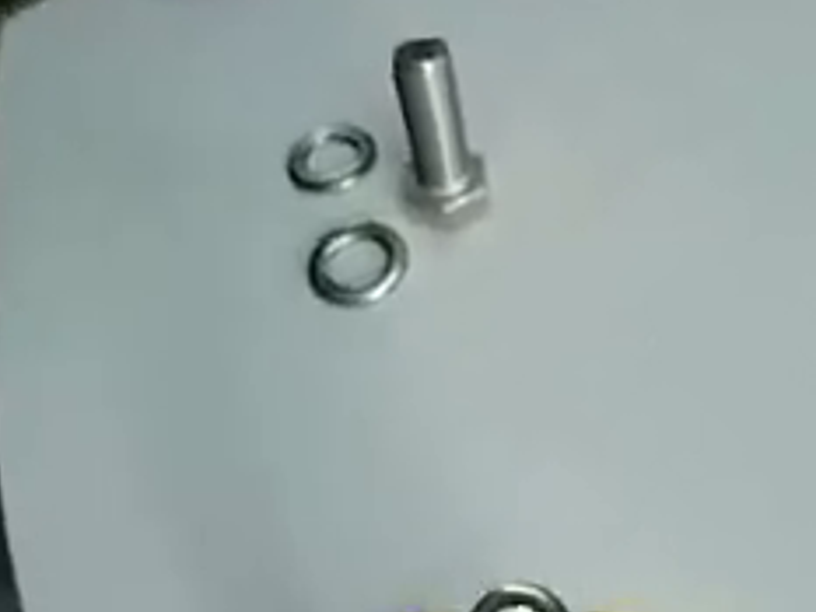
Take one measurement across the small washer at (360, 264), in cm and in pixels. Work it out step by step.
True size ~ 3.5 cm
Edges: (309, 264), (408, 264)
Size in pixels = 408 - 309 = 99 px
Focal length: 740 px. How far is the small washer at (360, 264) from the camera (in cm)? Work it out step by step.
Depth = focal length * true size / size in pixels = 740 * 3.5 / 99 = 26.2 cm
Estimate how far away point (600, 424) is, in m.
0.210
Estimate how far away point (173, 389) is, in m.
0.230
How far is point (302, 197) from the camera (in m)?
0.276
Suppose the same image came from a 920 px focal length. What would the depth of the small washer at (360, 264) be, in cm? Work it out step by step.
Depth = focal length * true size / size in pixels = 920 * 3.5 / 99 = 32.5 cm
